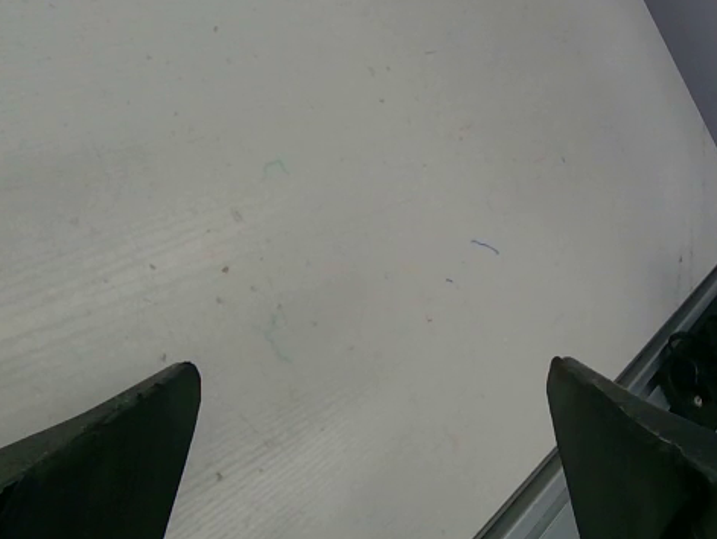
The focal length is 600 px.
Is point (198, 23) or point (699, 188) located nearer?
point (198, 23)

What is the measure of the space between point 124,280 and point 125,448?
16.2 cm

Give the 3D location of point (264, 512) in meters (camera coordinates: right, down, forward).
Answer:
(-0.041, 0.106, 0.262)

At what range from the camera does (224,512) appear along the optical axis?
25.3 cm

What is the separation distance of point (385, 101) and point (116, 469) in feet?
1.015

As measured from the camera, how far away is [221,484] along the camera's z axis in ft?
0.839

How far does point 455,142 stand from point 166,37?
0.191 m

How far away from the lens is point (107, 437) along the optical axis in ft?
0.338

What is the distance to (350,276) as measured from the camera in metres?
0.322

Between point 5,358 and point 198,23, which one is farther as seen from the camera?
point 198,23

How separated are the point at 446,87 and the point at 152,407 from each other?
0.345 metres

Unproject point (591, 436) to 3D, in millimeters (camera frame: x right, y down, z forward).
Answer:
(45, 32, 111)

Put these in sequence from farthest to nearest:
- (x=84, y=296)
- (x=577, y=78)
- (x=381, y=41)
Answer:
(x=577, y=78) > (x=381, y=41) > (x=84, y=296)

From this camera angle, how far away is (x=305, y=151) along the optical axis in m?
0.330

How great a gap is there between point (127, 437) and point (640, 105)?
0.595m

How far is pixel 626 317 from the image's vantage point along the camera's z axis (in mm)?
453

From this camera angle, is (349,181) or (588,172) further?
(588,172)

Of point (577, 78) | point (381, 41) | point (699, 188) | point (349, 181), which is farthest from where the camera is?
point (699, 188)

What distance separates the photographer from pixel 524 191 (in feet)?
1.400

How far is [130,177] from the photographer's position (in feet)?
0.895

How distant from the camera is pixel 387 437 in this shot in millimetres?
305

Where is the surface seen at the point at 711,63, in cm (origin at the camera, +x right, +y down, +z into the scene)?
(42.3, -24.8, 67.2)

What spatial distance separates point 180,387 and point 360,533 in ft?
0.593
